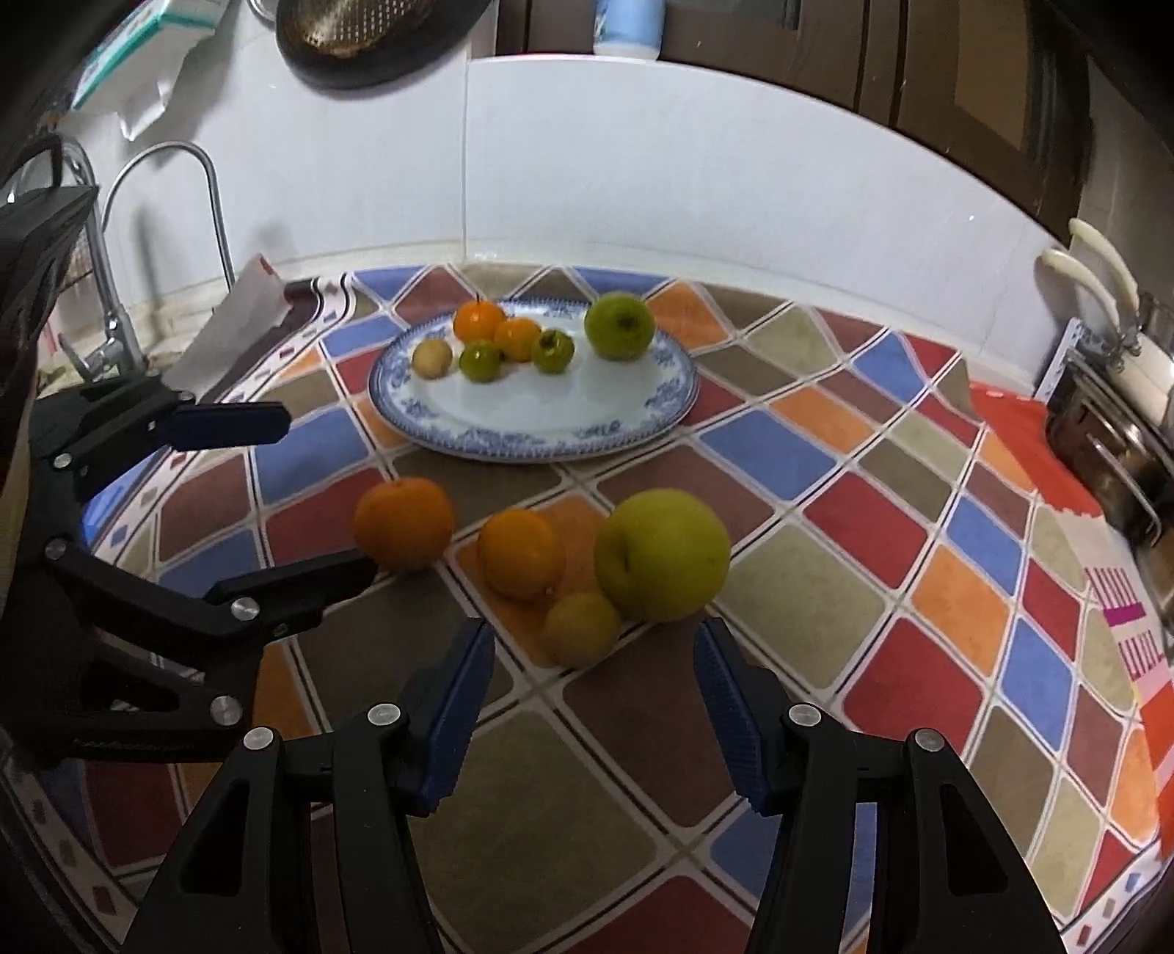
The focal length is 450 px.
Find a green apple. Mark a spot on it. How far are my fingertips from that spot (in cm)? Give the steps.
Where the fingertips would meet: pixel (597, 629), depth ≈ 12.9 cm
Green apple: pixel (662, 548), depth ≈ 14.5 cm
Forward = object depth - fingertip depth = 14.5 - 12.9 = 1.6 cm
Right of the fingertips ≈ 2.1 cm
Down from the fingertips ≈ -2.2 cm
Distance = √(forward² + right² + down²) = √(1.6² + 2.1² + (-2.2)²) = 3.4 cm
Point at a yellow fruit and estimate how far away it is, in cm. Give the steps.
Pixel: (580, 630)
Opposite edges: (549, 654), (612, 606)
Apparent size = √((612 - 549)² + (654 - 606)²) = 79 px
Actual size ≈ 2.7 cm
Distance from the camera = focal length × actual size / apparent size = 450 × 2.7 / 79 = 15.4 cm
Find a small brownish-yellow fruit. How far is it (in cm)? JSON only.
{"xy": [434, 356], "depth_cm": 27.2}
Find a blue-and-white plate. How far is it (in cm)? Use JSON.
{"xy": [593, 409], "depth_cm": 26.5}
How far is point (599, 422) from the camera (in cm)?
25.0
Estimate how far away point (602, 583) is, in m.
0.160
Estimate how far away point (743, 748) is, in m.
0.076
